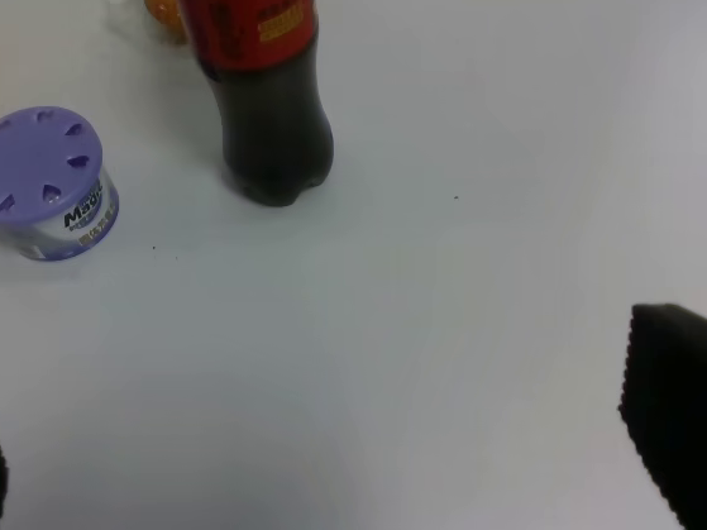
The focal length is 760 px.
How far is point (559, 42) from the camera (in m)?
0.51
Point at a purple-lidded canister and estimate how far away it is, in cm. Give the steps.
Pixel: (33, 181)
Endpoints: (11, 114), (60, 260)
Apparent span = √((60 - 11)² + (260 - 114)²) = 154 px
Physical span ≈ 8.7 cm
Distance from the camera = focal length × physical span / apparent span = 760 × 8.7 / 154 = 42.9 cm
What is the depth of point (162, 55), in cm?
54.2
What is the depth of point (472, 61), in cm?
50.7
